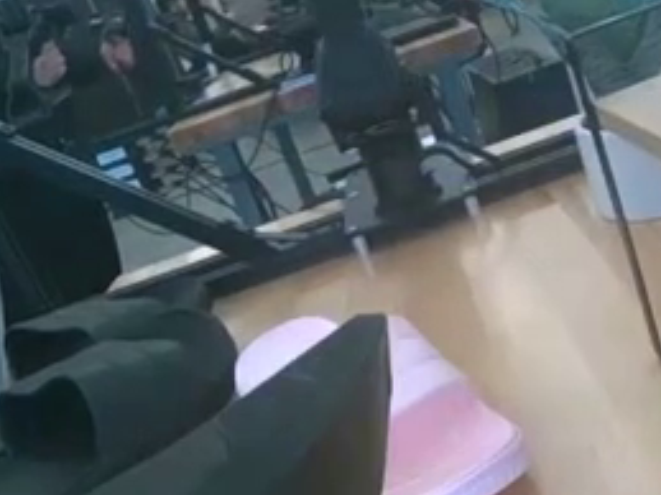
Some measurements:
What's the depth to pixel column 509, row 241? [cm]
Around 65.7 centimeters.
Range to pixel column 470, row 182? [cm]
About 75.5 centimeters.
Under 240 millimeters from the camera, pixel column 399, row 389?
No
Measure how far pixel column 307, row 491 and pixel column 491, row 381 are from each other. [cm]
About 42.6 centimeters.
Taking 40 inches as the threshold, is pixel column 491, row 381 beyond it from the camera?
No
